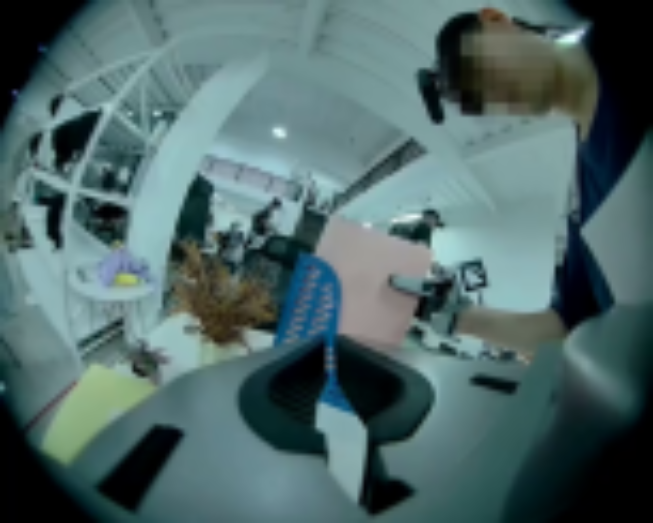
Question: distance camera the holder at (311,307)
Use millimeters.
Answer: 290

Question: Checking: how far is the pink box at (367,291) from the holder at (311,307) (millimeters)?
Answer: 112

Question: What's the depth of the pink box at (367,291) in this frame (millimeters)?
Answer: 284

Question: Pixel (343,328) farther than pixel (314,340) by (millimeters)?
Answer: 184

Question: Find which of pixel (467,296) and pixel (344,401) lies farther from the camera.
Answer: pixel (344,401)

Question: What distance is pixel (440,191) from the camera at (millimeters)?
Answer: 2201

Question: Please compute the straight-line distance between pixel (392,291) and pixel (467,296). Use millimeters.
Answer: 137

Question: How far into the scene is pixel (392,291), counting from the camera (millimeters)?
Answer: 280

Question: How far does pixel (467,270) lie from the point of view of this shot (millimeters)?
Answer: 215

